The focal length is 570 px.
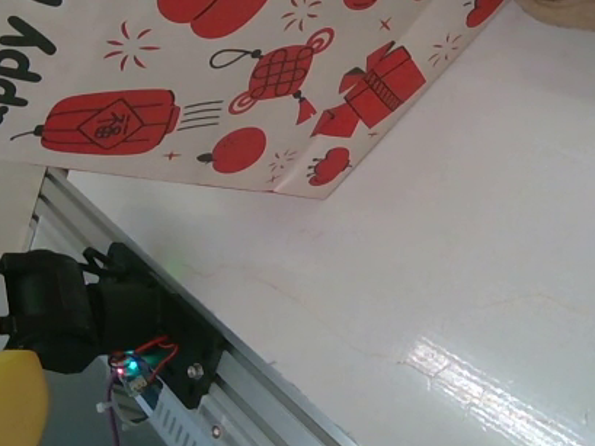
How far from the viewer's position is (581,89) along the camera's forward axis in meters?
0.297

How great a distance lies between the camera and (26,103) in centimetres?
22.3

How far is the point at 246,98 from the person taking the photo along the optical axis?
28.4 centimetres

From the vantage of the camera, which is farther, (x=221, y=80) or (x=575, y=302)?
(x=575, y=302)

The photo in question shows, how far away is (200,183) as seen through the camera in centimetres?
32.8

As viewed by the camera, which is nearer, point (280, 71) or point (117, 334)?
point (280, 71)

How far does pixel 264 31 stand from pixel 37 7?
97 millimetres

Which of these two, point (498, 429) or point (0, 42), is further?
point (498, 429)

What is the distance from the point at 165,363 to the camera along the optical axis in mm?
516

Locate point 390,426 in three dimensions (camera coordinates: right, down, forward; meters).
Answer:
(0.059, 0.127, 0.367)

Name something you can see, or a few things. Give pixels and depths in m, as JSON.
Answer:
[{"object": "bag", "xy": [220, 3], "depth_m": 0.229}]

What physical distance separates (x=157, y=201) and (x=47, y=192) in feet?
0.850

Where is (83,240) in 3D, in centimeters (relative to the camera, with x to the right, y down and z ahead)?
(-24.6, 1.9, 66.9)

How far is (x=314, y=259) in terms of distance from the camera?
42.1cm

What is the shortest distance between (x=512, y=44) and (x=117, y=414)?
0.489 metres

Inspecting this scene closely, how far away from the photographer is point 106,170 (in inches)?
10.89

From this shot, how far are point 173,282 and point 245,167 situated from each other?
0.235 metres

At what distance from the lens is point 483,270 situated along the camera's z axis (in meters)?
0.330
